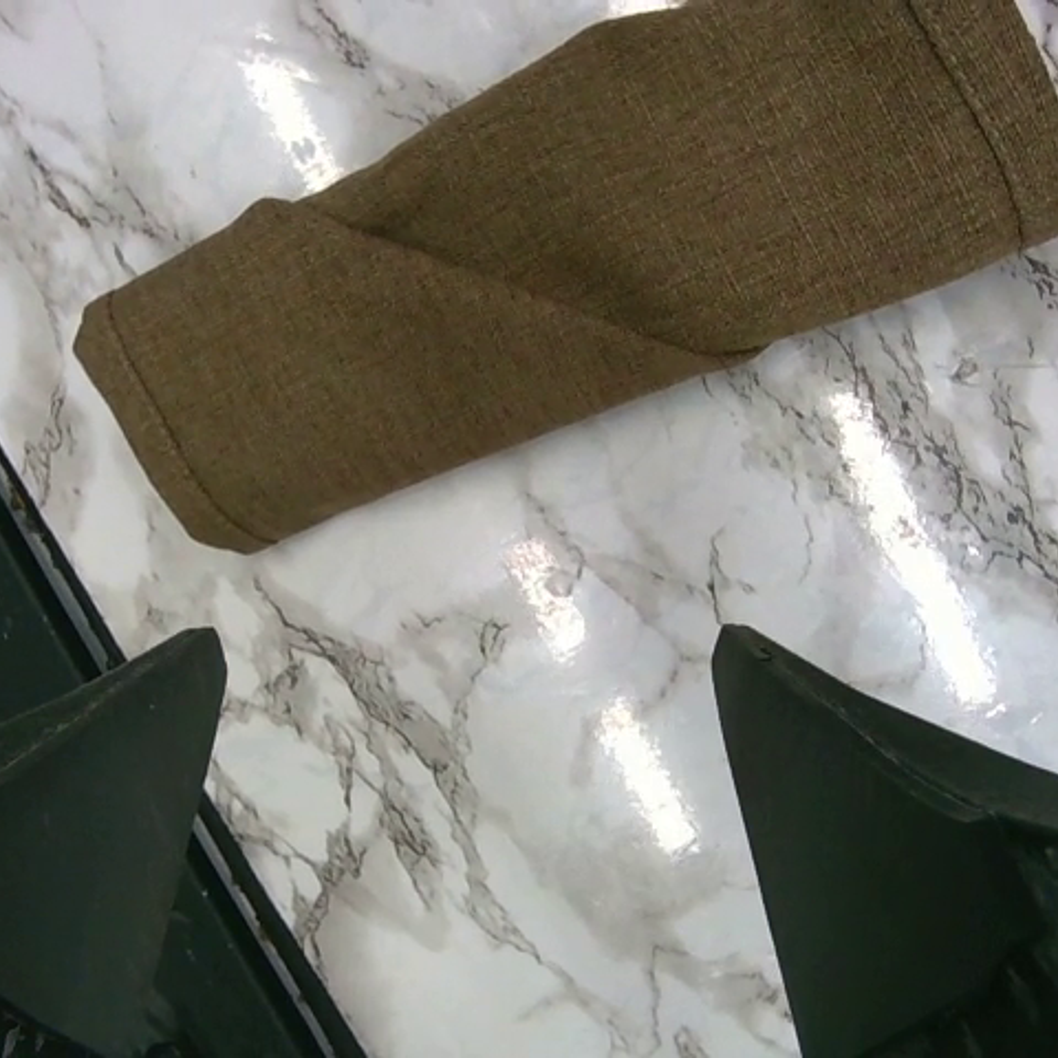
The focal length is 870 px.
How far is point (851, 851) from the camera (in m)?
0.09
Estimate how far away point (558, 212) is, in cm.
20.6
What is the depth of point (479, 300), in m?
0.21
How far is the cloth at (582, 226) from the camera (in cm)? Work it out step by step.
True size ≈ 23.3 cm
Edge pixels: (113, 409), (1034, 51)
Size in pixels = sqrt((1034 - 113)^2 + (409 - 51)^2) = 988 px
Distance = focal length * true size / size in pixels = 870 * 23.3 / 988 = 20.5 cm
